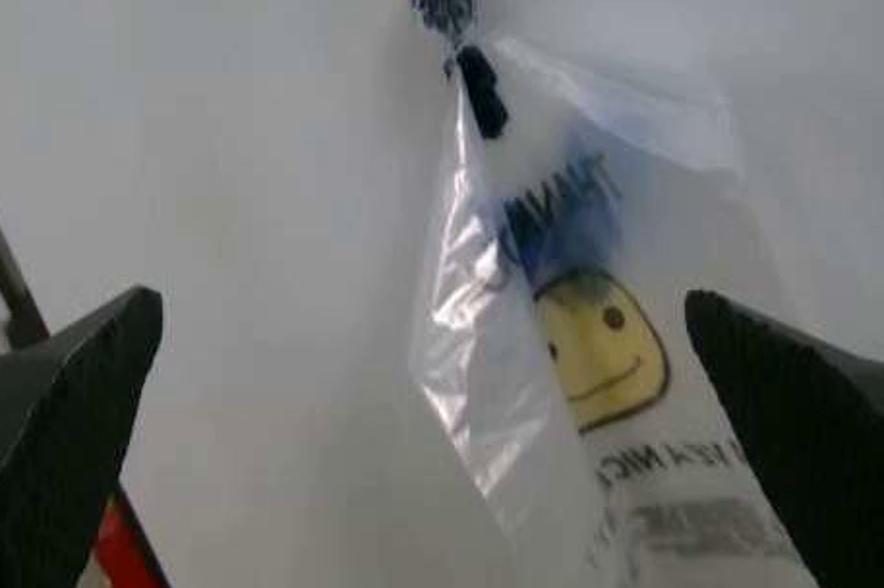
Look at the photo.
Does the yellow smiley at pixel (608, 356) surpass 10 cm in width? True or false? false
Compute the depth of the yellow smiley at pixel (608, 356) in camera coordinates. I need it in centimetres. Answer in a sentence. The camera depth at the yellow smiley at pixel (608, 356) is 42.4 cm.
